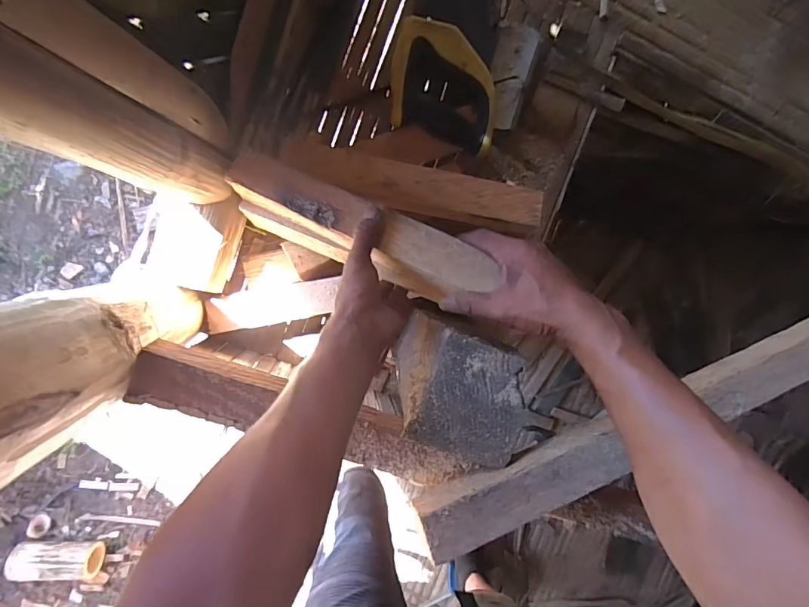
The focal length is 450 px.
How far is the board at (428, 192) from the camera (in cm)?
55.1
